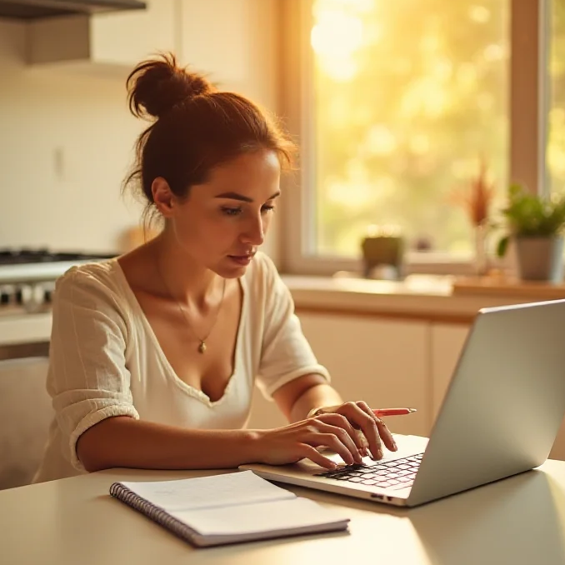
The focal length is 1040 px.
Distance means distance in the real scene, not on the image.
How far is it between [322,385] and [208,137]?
0.54 metres

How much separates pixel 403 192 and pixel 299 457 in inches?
99.7

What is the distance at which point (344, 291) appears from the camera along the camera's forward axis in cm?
332

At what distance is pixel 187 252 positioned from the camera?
1.90 meters

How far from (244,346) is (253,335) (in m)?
0.04

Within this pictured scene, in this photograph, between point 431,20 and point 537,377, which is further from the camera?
point 431,20

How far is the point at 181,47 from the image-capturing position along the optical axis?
11.7 ft

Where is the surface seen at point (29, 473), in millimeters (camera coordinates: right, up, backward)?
(-737, -557, -3028)

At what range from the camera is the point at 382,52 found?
3.85 m

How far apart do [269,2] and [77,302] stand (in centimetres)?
262

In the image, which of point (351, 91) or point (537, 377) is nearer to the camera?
point (537, 377)

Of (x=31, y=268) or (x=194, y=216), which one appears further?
(x=31, y=268)

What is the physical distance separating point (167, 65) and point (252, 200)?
12.9 inches

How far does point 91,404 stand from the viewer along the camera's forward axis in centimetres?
157

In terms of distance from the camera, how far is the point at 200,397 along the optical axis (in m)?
1.82

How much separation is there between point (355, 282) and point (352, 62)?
3.04 feet

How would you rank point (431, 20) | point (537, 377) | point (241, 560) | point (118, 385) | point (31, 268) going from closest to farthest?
point (241, 560) < point (537, 377) < point (118, 385) < point (31, 268) < point (431, 20)

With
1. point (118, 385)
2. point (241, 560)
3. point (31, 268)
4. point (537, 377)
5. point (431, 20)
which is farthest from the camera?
point (431, 20)

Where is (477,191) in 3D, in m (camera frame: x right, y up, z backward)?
(0.62, 0.29, -3.32)

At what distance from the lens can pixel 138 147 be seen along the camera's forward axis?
1971mm

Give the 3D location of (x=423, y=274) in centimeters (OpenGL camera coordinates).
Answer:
(51, 3, -372)

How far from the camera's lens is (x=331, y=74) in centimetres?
404

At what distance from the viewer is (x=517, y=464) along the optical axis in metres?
1.40
